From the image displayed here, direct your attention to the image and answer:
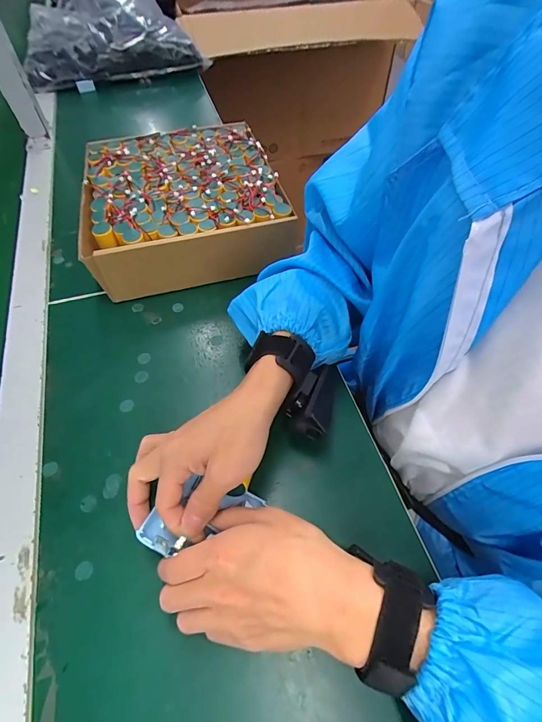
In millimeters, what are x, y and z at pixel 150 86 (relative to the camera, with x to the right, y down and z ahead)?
(-253, -578, 780)

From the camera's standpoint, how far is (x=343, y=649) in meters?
0.21

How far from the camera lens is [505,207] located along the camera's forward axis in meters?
0.17

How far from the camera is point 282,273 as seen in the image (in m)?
0.33

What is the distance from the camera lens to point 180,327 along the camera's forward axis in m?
0.42

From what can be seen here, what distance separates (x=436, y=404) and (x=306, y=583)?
0.15 metres

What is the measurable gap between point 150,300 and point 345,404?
10.20 inches

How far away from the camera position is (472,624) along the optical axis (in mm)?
199

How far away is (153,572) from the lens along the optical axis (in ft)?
0.97

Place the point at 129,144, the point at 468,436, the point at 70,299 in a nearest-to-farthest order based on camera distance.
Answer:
the point at 468,436 < the point at 70,299 < the point at 129,144

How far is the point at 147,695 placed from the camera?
25.3cm

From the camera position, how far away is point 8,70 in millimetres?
544

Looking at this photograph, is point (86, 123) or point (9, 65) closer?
point (9, 65)

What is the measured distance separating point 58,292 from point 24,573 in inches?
11.98

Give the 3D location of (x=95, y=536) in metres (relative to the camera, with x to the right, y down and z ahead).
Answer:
(-0.143, 0.143, 0.302)

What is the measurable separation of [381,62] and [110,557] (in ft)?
5.03

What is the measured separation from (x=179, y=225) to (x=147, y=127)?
0.58 meters

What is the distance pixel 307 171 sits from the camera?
1358 mm

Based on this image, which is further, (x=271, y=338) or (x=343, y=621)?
(x=271, y=338)

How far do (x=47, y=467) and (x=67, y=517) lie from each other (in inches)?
2.05

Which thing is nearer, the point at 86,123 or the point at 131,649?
the point at 131,649

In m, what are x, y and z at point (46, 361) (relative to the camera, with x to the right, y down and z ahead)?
(-0.238, 0.001, 0.394)

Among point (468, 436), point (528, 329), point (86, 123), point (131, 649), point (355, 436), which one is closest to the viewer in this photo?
point (528, 329)
